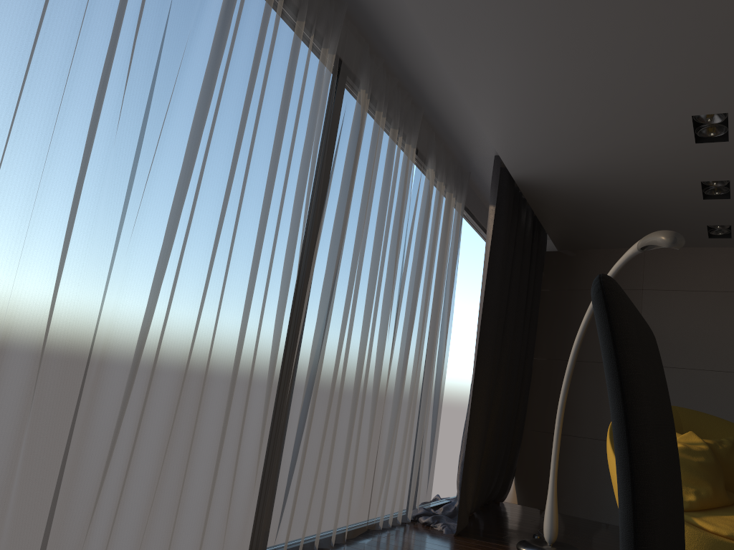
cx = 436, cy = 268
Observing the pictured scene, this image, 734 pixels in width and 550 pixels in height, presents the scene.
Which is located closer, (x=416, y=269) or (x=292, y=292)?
(x=292, y=292)

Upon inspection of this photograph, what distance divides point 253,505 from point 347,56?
222 cm

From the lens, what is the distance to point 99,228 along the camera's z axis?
6.25ft

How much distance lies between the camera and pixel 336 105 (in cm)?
320

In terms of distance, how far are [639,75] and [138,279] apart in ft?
8.02

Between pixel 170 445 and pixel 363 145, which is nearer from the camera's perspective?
pixel 170 445

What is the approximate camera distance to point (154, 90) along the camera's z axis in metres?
2.08

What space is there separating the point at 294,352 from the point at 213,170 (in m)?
0.95

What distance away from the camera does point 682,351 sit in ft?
18.2

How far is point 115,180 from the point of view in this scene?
1959mm

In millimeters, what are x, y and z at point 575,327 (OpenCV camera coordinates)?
(1351, 571, 6103)

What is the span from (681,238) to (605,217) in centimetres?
230

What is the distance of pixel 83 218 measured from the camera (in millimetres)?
1859

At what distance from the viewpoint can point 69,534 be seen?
1846 mm

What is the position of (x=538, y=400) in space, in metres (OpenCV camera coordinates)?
(0.99, 1.28, 6.13)

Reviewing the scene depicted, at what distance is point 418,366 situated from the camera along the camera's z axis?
4387 millimetres

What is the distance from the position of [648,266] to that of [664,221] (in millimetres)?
796

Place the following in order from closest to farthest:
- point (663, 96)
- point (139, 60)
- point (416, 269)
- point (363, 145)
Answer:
point (139, 60) → point (663, 96) → point (363, 145) → point (416, 269)

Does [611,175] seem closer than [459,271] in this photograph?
Yes

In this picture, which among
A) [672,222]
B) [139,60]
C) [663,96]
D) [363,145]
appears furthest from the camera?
[672,222]

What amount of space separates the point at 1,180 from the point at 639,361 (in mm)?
1694

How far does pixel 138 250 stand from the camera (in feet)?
6.81

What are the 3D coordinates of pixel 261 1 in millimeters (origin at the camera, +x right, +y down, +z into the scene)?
(-710, -1088, 2560)
